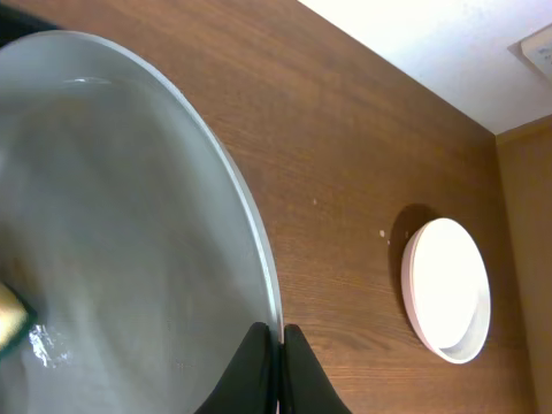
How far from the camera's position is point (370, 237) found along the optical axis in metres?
0.454

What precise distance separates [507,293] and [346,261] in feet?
1.272

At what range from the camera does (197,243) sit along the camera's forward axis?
0.118m

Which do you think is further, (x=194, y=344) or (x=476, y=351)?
(x=476, y=351)

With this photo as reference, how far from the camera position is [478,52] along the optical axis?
0.558 m

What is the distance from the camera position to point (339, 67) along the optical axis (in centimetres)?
50.5

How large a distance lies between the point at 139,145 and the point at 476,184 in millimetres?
674

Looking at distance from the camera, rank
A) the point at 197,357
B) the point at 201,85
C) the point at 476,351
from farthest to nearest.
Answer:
the point at 476,351 > the point at 201,85 > the point at 197,357

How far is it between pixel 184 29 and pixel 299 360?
370 mm

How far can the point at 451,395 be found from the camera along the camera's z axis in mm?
474

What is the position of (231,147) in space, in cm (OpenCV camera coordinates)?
(-4.3, -5.8, 36.4)

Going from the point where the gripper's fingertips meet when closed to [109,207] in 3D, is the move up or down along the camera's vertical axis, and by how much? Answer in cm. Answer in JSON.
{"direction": "up", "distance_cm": 3.4}

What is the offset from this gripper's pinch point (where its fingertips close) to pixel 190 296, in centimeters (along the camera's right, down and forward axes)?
(-2.7, -0.6, 2.5)

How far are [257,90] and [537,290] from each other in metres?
0.594

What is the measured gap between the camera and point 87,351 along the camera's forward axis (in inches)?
5.33

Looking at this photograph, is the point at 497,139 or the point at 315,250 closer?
the point at 315,250

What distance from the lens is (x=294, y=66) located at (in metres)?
0.450

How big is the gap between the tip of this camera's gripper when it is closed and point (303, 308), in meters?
0.282

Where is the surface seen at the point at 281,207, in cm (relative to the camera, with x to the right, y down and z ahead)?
(0.5, 0.1, 38.2)

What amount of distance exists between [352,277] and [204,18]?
12.56 inches

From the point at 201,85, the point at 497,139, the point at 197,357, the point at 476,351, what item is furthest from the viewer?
the point at 497,139

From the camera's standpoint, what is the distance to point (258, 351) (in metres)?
0.076

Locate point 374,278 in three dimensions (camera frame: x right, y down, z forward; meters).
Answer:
(0.116, 0.085, 0.440)

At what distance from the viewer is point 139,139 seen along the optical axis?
12.1cm

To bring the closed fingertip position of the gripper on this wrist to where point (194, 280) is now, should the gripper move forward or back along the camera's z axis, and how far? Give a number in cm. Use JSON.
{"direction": "forward", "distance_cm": 2.4}

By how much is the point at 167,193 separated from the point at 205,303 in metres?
0.037
